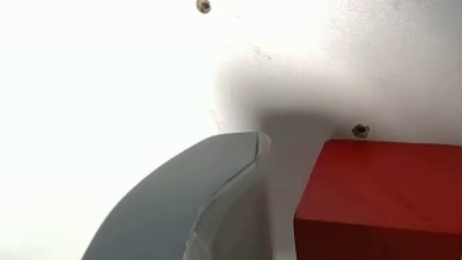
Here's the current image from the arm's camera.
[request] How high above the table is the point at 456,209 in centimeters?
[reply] ~3.1 cm
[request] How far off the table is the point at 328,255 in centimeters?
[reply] ~4.1 cm
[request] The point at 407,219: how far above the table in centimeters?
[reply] ~3.7 cm
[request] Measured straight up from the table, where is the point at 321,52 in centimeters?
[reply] ~0.0 cm
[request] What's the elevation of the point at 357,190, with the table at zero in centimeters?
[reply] ~2.7 cm
